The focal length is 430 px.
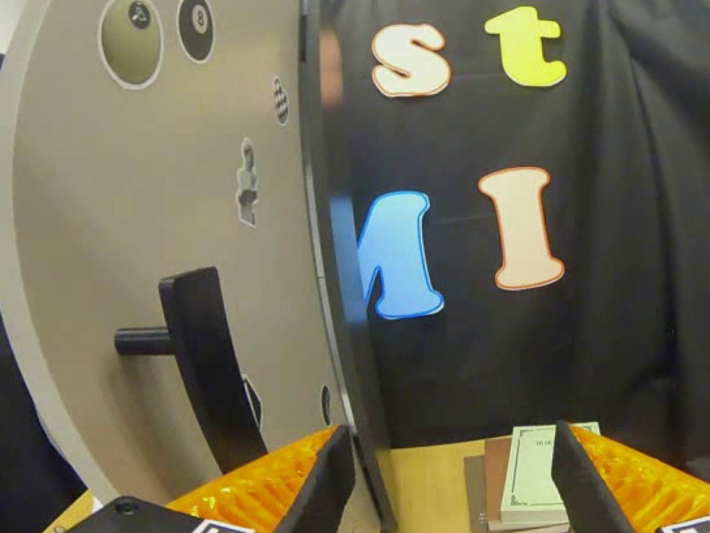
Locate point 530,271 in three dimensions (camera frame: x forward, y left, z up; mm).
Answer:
(901, -405, -15)

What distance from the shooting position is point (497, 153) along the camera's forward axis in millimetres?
891

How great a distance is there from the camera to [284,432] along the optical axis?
0.909 feet

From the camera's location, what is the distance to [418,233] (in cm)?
88.1

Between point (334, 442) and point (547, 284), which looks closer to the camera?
point (334, 442)

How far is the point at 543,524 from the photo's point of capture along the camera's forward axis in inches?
18.26

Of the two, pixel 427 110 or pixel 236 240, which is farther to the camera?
pixel 427 110

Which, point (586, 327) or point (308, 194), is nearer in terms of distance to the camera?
point (308, 194)

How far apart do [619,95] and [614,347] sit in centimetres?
73.9

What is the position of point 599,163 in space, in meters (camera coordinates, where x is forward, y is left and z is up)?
(0.863, -0.589, 0.292)

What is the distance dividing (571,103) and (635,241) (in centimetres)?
43.1

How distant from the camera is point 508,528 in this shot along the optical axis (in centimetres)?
49.6

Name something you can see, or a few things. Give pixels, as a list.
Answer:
- door (160,210)

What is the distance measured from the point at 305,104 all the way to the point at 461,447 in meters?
0.83

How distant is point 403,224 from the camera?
2.877 feet

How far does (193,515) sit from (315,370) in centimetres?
29.9

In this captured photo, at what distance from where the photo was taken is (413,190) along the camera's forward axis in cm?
89.4

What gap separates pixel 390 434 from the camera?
3.028 feet
